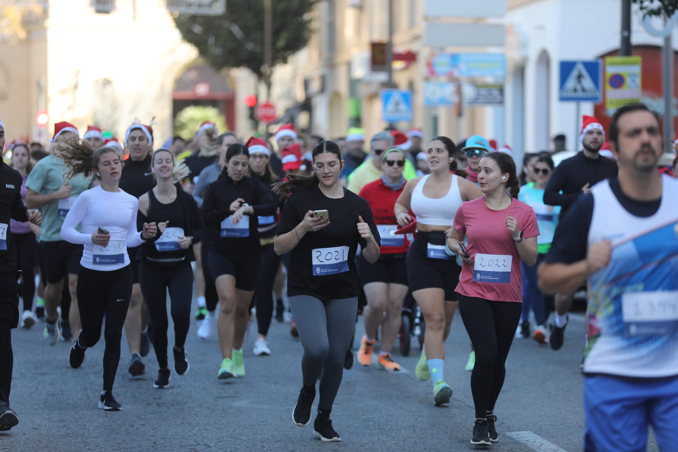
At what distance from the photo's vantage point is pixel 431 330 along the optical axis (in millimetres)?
15227

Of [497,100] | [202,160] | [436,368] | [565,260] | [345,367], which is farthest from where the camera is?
[497,100]

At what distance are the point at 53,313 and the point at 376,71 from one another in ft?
89.6

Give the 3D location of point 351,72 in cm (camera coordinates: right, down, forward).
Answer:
(51, -608, 7981)

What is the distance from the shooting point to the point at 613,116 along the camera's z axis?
26.9 ft

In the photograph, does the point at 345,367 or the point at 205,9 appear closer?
the point at 345,367

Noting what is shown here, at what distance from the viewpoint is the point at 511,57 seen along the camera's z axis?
50094mm

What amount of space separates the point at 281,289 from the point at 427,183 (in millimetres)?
8737

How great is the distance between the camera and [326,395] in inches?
500

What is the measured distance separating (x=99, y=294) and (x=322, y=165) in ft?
8.50

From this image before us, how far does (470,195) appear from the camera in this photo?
1554 centimetres

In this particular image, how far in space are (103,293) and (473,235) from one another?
3045 millimetres

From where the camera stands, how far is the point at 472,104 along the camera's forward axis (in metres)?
38.2

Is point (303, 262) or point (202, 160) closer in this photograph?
point (303, 262)

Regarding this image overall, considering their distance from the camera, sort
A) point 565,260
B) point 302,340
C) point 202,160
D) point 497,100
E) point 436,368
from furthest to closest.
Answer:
point 497,100, point 202,160, point 436,368, point 302,340, point 565,260

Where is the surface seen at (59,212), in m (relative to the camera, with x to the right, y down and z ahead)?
(-2.70, -0.13, 19.44)

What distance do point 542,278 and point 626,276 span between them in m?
0.36

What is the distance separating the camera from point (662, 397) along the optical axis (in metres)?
7.68

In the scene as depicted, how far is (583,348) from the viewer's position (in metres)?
20.4

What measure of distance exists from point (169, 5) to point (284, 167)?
98.4 feet

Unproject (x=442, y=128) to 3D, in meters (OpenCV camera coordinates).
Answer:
(3.11, -2.93, 60.53)

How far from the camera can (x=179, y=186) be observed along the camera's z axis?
16.6 m
